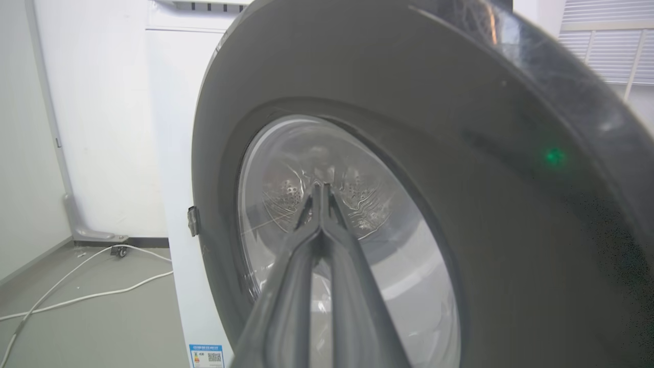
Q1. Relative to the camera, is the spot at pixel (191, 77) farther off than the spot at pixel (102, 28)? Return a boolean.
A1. false

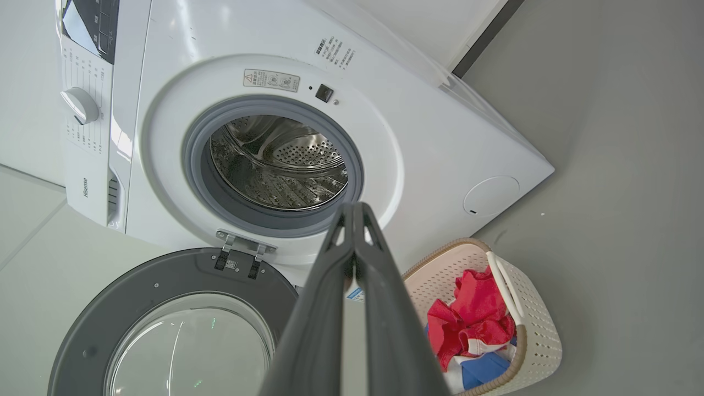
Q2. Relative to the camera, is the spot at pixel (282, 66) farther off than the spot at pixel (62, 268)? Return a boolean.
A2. false

